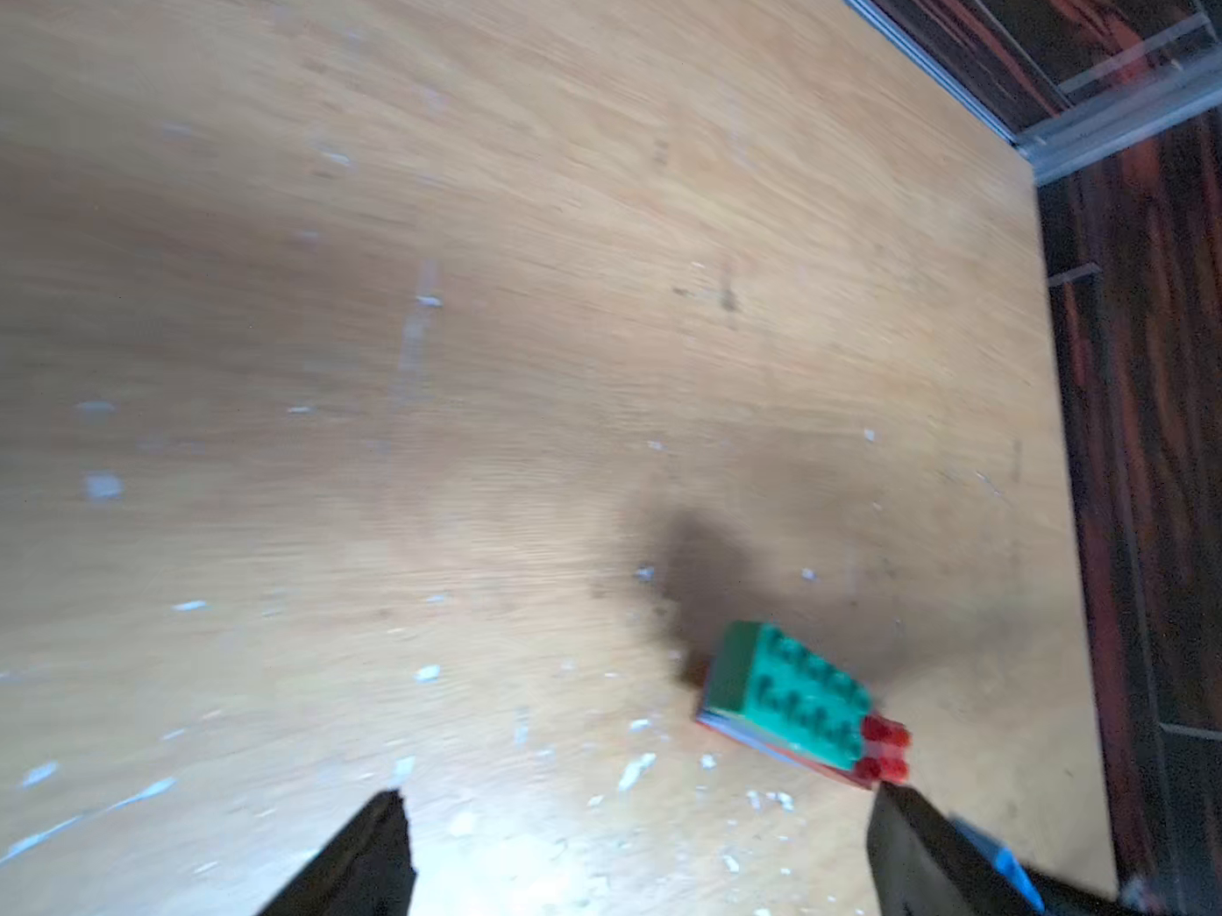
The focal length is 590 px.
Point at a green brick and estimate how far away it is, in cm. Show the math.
Location: (778, 692)
Opposite edges: (717, 656), (862, 739)
Size in pixels = sqrt((862 - 717)^2 + (739 - 656)^2) = 167 px
Real size: about 6.4 cm
Distance from the camera = focal length * real size / size in pixels = 590 * 6.4 / 167 = 22.6 cm
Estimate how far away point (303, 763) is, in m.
0.187
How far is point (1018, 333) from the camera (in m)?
0.586
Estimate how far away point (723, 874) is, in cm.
28.5
